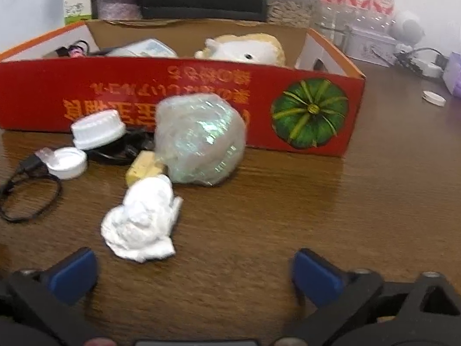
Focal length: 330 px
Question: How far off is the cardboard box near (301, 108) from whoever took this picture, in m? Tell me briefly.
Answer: The range from the camera to the cardboard box near (301, 108) is 0.236 m.

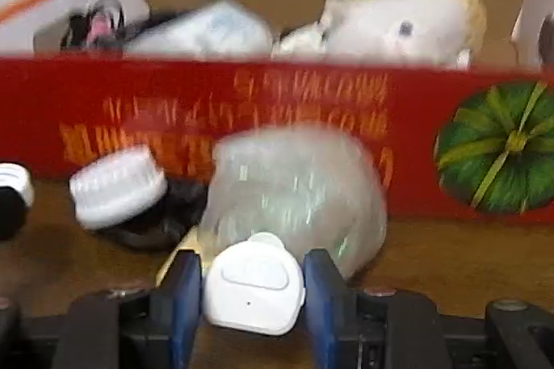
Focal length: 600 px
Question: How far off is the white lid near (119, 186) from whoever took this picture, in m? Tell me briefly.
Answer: The range from the camera to the white lid near (119, 186) is 0.244 m.

